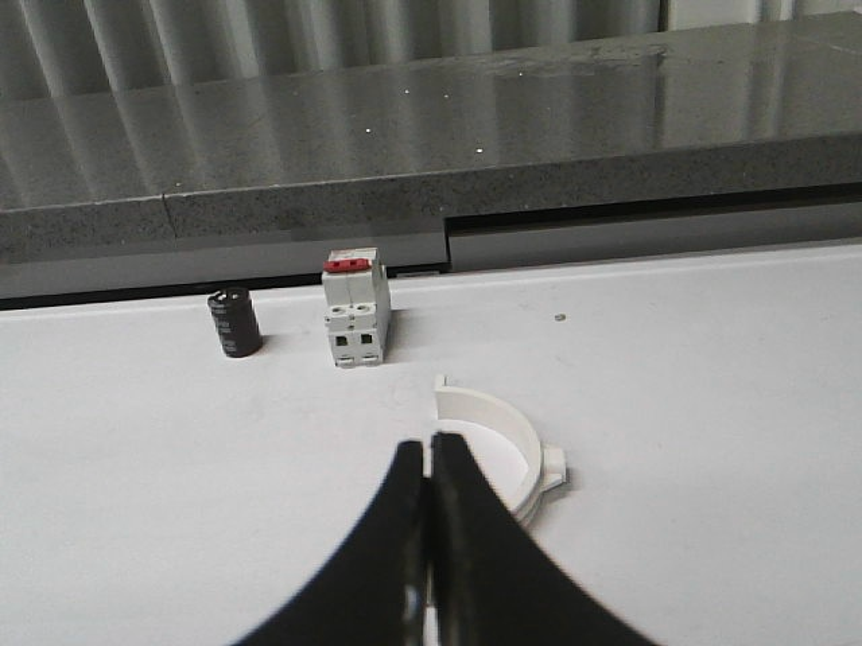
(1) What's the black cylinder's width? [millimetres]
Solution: 29mm.
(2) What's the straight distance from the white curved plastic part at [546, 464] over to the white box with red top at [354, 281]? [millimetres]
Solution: 187mm.
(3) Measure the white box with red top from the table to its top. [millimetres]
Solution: 70mm.
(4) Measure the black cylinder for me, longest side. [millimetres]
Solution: 50mm.
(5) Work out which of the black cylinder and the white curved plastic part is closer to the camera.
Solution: The white curved plastic part.
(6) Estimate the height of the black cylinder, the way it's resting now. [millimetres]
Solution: 46mm.
